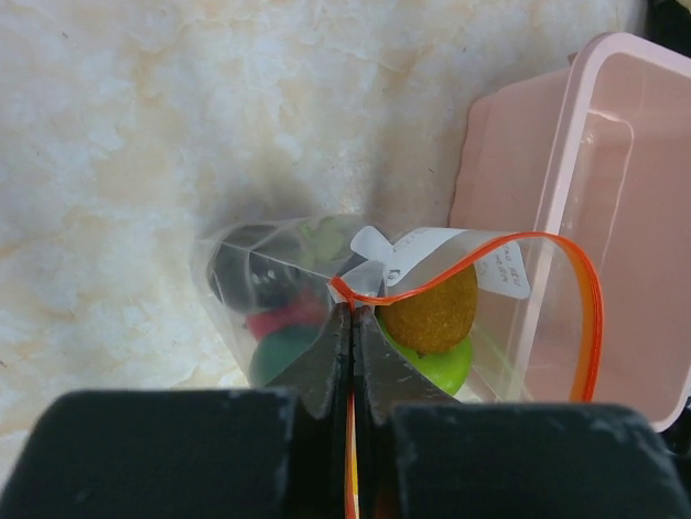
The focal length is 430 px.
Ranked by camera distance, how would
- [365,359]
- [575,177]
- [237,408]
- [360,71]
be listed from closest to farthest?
[237,408], [365,359], [360,71], [575,177]

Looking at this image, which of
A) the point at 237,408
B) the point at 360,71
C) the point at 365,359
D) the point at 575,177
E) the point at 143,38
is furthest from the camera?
the point at 575,177

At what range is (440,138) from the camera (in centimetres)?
39.0

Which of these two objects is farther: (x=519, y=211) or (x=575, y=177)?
(x=575, y=177)

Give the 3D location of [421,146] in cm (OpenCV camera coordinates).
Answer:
(6.8, -10.1, 38.4)

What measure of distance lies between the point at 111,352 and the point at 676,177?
50.7 cm

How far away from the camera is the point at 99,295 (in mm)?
317

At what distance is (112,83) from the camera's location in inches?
11.45

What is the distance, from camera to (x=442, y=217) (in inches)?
16.12

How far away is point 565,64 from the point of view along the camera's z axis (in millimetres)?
422

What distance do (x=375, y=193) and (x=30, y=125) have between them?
9.95 inches

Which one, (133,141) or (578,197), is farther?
(578,197)

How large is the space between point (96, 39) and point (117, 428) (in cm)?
32.9

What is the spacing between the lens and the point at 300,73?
1.093ft

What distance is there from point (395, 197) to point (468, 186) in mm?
68

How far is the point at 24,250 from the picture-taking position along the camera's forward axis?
0.294 metres

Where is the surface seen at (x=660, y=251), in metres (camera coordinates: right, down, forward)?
(0.296, -0.007, 0.397)

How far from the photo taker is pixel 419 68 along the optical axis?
36.8 centimetres

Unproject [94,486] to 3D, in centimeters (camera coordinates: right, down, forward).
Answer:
(-1.8, 1.6, 3.0)

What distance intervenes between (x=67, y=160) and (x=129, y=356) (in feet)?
0.491

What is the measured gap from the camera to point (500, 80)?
0.399 metres

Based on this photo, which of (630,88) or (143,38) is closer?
(143,38)

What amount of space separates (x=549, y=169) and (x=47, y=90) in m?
0.326
